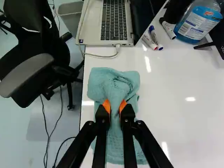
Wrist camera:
Query: Find the distance between the laptop at (x=114, y=24) and the camera. Measure in inches.
Result: 13.5 in
Query: Find the distance between the blue bottle at (x=198, y=22) and the camera. Measure in inches.
Result: 10.3 in
Query: Find the distance between the surface at (x=156, y=26) and the camera. Measure in inches.
Result: 14.1 in
Query: Find the distance between the surface at (x=98, y=120) and the camera. Measure in inches.
Result: 4.7 in
Query: Find the distance between the surface at (x=188, y=144) and the camera. Measure in inches.
Result: 8.4 in
Query: Find the distance between the surface at (x=139, y=112) and the camera. Measure in inches.
Result: 9.4 in
Query: How far is the laptop at (x=114, y=24) from the blue bottle at (x=198, y=22)? Measure in inches.
Result: 11.5 in
